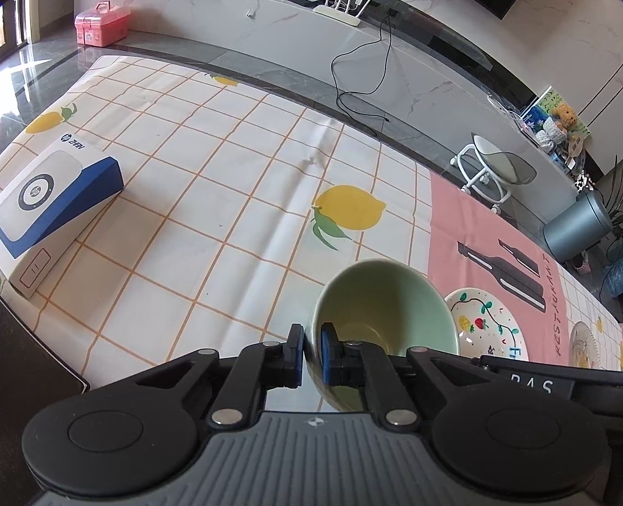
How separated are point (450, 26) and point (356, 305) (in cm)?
144.2

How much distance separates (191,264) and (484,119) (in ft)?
4.38

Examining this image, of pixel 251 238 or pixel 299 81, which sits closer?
pixel 251 238

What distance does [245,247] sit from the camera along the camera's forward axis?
20.6 centimetres

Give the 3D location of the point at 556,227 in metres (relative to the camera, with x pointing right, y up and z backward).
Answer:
(1.294, 0.147, -1.173)

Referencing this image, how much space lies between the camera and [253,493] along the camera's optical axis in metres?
0.04

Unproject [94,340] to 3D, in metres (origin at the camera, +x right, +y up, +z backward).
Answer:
(-0.133, -0.052, -0.140)

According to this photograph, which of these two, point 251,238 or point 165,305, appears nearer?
point 165,305

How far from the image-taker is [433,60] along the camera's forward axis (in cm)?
103.9

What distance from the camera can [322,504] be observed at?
0.115ft

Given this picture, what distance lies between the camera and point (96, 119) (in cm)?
21.6

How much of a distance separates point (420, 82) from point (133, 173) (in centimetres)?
119.5

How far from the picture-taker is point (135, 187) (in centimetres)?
19.9

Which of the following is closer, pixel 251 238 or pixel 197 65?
pixel 251 238

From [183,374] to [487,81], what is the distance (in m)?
1.65

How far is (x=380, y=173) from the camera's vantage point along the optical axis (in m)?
0.29

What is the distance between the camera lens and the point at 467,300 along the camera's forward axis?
0.24 m
